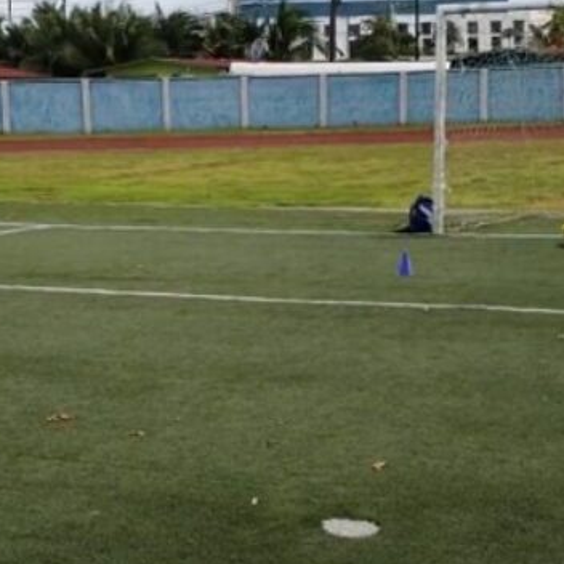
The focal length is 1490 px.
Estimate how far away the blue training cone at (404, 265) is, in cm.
1412.5
